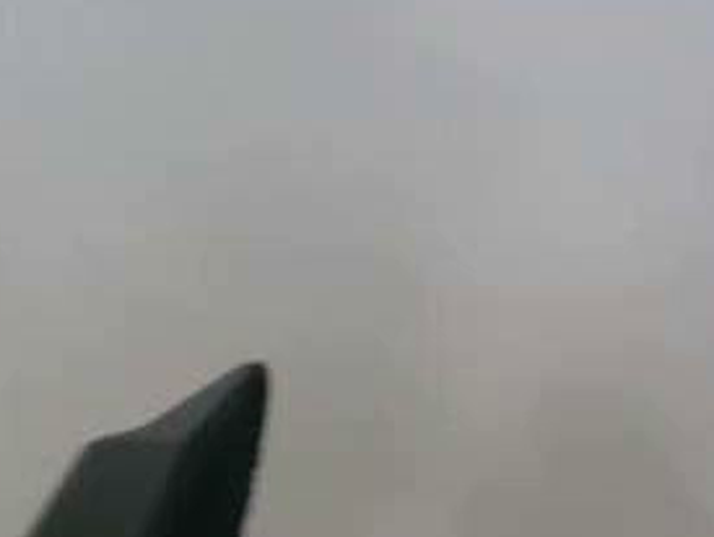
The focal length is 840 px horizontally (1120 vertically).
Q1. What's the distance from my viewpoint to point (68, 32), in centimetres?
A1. 37.6 cm

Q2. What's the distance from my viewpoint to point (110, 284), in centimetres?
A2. 40.4 cm

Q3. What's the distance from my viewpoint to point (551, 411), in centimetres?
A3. 42.6 cm

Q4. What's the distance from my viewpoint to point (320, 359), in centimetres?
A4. 41.6 cm

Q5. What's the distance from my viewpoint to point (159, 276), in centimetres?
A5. 40.3 cm

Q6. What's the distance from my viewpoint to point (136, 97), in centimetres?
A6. 38.3 cm

